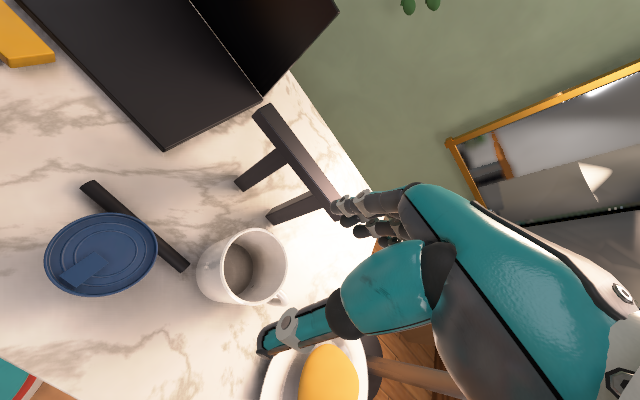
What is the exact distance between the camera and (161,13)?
36.1cm

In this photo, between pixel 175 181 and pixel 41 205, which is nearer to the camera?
pixel 41 205

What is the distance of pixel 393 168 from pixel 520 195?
777 mm

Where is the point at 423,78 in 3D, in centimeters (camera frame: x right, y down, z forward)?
(60.0, -70.4, 131.0)

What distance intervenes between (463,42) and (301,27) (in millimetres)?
1217

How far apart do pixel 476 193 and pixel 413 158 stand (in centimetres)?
45.5

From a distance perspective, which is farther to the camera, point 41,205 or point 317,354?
point 317,354

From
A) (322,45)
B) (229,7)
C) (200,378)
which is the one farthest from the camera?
(322,45)

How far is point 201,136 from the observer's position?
1.191 ft

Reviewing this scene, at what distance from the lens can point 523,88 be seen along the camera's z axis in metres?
1.16

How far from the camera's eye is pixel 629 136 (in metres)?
1.02

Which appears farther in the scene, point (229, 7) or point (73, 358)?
point (229, 7)

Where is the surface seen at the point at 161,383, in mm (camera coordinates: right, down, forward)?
(-176, 203, 250)

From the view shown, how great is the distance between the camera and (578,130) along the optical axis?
1.08m

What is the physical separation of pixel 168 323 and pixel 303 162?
9.97 inches

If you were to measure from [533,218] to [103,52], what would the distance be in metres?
1.99

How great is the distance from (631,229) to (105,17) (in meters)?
2.03

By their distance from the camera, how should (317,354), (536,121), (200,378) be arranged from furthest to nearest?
(536,121)
(317,354)
(200,378)

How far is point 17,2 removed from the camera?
25.3 centimetres

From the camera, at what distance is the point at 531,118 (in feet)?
3.71

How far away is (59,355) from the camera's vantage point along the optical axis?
0.684 ft

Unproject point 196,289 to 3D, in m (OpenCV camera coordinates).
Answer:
(-0.163, 0.118, 0.299)

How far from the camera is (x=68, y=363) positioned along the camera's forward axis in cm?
21.1
